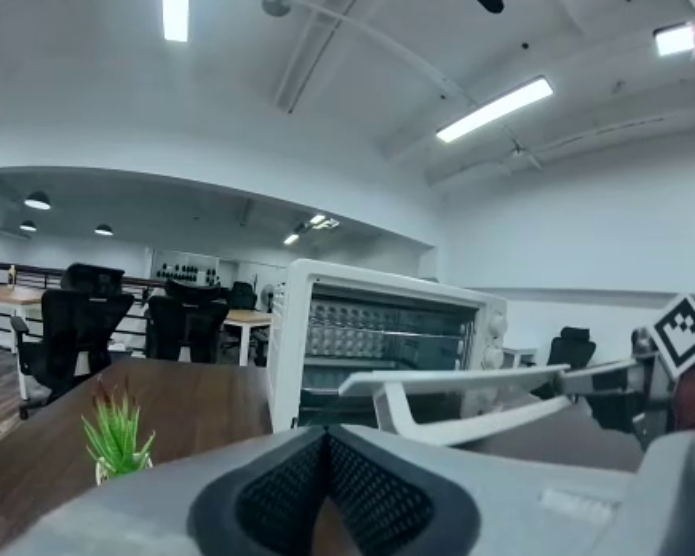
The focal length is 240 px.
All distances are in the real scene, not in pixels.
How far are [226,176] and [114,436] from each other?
8.280 feet

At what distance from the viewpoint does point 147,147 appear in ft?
5.64

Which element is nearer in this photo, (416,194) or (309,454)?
(309,454)

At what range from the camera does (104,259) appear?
2.62 m

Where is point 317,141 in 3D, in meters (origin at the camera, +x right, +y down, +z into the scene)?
(-0.311, -1.554, 2.546)

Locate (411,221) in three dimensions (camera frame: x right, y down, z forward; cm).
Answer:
(84.7, -75.1, 316.5)

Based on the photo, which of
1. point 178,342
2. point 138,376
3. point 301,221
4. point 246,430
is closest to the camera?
point 246,430

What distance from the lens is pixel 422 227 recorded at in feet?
10.68

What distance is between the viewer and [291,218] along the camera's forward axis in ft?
12.55

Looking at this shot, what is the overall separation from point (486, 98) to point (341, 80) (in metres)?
1.35

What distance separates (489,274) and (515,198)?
0.98 meters

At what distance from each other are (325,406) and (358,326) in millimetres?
256

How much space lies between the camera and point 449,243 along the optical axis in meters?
3.35

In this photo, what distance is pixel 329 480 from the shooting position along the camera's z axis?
8.8 centimetres

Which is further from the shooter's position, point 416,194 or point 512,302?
point 416,194

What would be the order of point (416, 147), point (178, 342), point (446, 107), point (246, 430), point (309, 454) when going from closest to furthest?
1. point (309, 454)
2. point (246, 430)
3. point (178, 342)
4. point (446, 107)
5. point (416, 147)

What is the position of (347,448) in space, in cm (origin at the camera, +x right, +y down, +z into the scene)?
(0.2, 6.7, 8.2)

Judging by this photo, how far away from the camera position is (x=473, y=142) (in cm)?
252.9

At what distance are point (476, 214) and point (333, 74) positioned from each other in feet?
7.84

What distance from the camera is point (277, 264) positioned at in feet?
12.43

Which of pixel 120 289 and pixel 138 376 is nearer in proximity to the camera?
pixel 138 376

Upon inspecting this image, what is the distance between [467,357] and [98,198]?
4.48 metres

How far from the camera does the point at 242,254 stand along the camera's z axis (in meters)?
3.60
